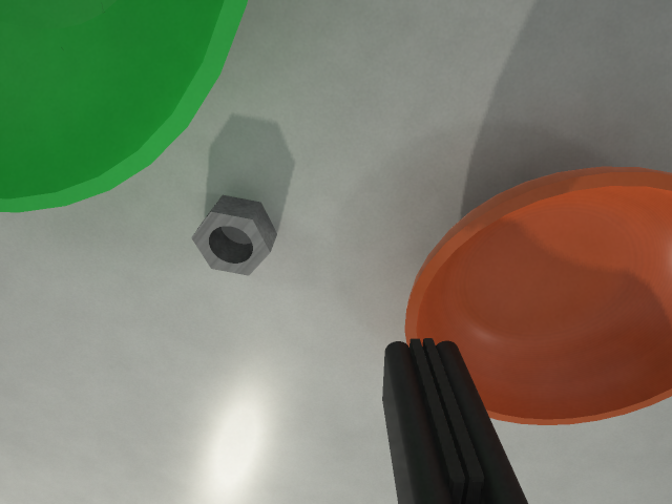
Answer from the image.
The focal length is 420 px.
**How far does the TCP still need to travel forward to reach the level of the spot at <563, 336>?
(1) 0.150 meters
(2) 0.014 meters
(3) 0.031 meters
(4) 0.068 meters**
3

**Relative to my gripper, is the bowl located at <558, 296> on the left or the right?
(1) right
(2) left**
1

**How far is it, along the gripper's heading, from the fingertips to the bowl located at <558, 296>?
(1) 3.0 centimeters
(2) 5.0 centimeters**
1

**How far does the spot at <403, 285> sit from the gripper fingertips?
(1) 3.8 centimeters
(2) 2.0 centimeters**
1

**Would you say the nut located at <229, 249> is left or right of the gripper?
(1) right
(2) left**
2

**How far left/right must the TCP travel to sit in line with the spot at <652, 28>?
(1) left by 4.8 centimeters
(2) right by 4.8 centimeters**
2

